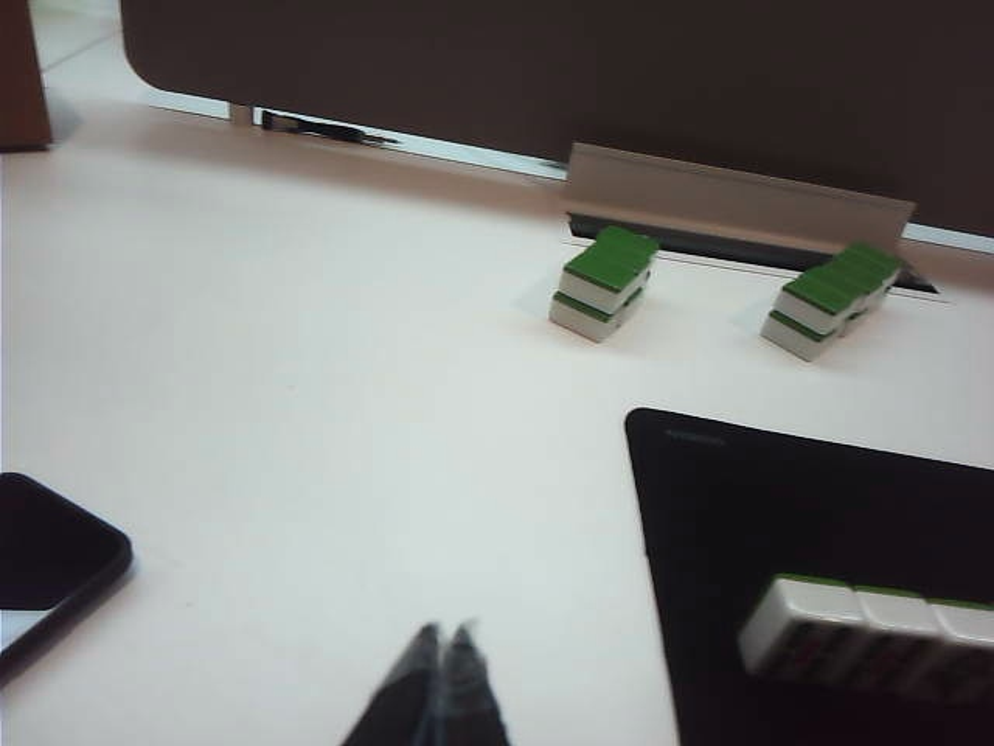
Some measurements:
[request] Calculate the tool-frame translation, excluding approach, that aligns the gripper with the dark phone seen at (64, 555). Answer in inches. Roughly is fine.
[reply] It's 6 inches to the left and 4 inches down.
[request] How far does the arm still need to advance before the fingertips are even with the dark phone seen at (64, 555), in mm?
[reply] Close to 132 millimeters.
